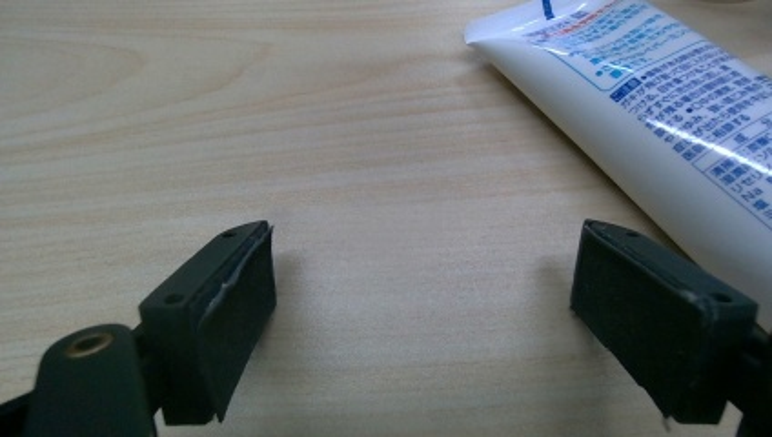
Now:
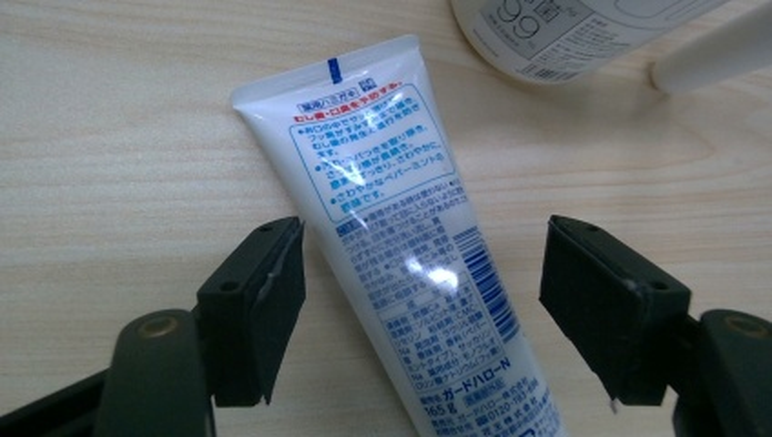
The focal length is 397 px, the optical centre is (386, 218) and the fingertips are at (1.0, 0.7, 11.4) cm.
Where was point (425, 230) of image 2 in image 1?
[717, 76]
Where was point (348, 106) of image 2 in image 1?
[570, 28]
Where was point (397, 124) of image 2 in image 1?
[631, 21]
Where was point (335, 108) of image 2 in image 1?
[558, 31]
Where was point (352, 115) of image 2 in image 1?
[578, 31]
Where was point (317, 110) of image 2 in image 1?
[542, 35]
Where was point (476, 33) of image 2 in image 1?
out of view
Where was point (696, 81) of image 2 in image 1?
out of view
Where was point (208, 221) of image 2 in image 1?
[453, 144]
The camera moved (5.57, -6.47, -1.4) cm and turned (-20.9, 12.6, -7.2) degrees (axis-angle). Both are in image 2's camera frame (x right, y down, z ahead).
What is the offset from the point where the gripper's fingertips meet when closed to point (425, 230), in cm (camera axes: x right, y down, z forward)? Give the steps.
In image 1: (717, 76)
Lens distortion: small
With the camera's turn undone = (717, 76) rotated by (20.9, -12.6, 7.2) degrees = (658, -36)
Shift in y = -36 - 230 = -266 px
Pixels from centre = -36 - 218 = -254 px
Depth = (focal length * move down - pixels from centre * move ahead) / shift = (397 * (-6.47) - (-254) * (-1.4)) / (-266) = (-2568.59 - 355.6) / (-266) = -2924.19 / (-266) = 11.0 cm
Right of the camera = (x - centre x) * depth / focal length = (425 - 386) * 11.0 / 397 = 1.1 cm
Down from the camera = (y - centre y) * depth / focal length = (230 - 218) * 11.0 / 397 = 0.3 cm
Offset = (right, down, depth) - fingertips = (1.1, 0.3, 11.0) - (1.0, 0.7, 11.4) = (0.1, -0.4, -0.4) cm
Between the fingers? yes
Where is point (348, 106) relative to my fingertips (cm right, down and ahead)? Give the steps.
In image 1: (570, 28)
Lens distortion: small
With the camera's turn undone = (570, 28) rotated by (20.9, -12.6, 7.2) degrees = (541, -139)
Shift in y = -139 - 106 = -245 px
Pixels from centre = -139 - 218 = -357 px
Depth = (focal length * move down - pixels from centre * move ahead) / shift = (397 * (-6.47) - (-357) * (-1.4)) / (-245) = (-2568.59 - 499.8) / (-245) = -3068.39 / (-245) = 12.5 cm
Right of the camera = (x - centre x) * depth / focal length = (348 - 386) * 12.5 / 397 = -1.2 cm
Down from the camera = (y - centre y) * depth / focal length = (106 - 218) * 12.5 / 397 = -3.5 cm
Offset = (right, down, depth) - fingertips = (-1.2, -3.5, 12.5) - (1.0, 0.7, 11.4) = (-2.2, -4.2, 1.1) cm
Between the fingers? no
